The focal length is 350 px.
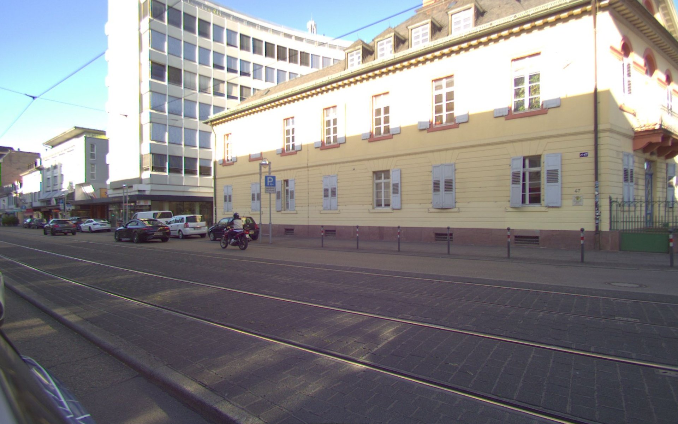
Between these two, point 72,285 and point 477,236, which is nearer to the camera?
point 72,285

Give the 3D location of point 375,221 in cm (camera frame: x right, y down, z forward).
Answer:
(223, 55, 1895)

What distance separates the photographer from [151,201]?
35958mm

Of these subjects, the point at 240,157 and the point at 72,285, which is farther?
the point at 240,157

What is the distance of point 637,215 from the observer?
40.2ft

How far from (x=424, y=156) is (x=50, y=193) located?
69350mm

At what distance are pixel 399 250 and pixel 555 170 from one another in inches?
265

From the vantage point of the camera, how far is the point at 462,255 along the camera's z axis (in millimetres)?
12469

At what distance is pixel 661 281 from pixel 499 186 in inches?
315

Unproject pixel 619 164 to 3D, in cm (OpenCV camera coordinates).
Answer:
(1071, -169, 1319)

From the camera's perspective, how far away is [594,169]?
1294cm

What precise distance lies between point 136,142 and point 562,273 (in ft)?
136

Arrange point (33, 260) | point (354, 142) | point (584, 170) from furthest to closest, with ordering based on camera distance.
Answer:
point (354, 142) → point (584, 170) → point (33, 260)

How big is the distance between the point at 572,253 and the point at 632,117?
21.2 feet

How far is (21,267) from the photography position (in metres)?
10.6

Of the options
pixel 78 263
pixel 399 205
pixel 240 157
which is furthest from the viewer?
pixel 240 157

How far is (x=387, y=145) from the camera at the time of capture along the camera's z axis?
18463 mm

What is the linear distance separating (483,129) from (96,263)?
50.9ft

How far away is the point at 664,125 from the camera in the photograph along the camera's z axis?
43.3ft

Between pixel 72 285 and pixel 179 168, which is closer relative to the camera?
pixel 72 285

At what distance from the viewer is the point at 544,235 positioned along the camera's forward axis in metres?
13.9

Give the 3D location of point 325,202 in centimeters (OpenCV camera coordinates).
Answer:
(-51, -49, 2115)

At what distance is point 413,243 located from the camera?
1711cm
